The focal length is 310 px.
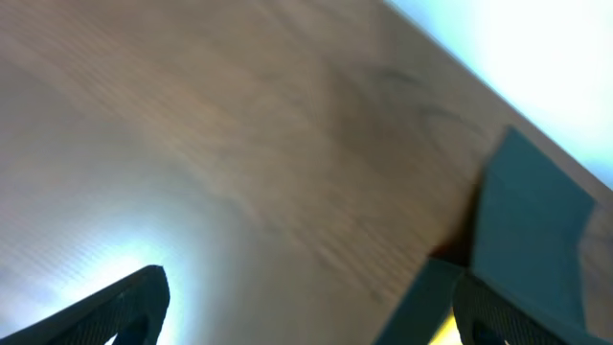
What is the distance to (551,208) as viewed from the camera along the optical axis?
0.472 metres

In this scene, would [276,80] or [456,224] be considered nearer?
[276,80]

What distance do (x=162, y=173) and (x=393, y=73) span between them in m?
0.331

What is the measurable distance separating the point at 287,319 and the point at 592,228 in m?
0.495

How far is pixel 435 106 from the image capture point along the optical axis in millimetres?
445

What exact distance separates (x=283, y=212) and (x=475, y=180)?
284mm

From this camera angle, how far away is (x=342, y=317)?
39.6 centimetres

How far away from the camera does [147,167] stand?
363mm

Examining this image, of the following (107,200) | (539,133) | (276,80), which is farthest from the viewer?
(539,133)

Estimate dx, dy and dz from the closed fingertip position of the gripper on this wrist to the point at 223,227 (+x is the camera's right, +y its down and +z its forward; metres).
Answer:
(-0.102, 0.032, 0.280)

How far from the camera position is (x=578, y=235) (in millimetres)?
480

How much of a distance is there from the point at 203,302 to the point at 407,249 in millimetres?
268

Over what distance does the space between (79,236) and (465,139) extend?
0.511m

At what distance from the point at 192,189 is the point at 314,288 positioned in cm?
19.5

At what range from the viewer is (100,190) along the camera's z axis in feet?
1.150

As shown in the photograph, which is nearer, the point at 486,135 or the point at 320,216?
the point at 320,216

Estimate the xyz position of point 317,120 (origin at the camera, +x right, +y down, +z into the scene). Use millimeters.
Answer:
(11, -69, 409)

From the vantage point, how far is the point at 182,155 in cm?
37.2

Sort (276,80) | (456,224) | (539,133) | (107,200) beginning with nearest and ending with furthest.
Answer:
(107,200), (276,80), (456,224), (539,133)

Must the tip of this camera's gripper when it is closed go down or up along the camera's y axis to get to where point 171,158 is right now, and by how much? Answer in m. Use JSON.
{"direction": "up", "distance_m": 0.051}

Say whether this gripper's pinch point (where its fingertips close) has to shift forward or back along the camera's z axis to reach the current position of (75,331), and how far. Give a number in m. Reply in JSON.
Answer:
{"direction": "back", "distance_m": 0.036}

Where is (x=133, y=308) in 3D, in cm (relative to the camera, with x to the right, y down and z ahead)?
(-4.4, 3.4, 7.8)

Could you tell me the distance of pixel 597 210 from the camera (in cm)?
49.2

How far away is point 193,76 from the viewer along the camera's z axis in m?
0.381

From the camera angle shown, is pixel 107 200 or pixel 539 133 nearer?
pixel 107 200

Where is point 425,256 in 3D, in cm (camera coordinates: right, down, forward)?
(16.0, 11.4, 42.5)

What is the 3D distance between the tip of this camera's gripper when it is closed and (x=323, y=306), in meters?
0.327
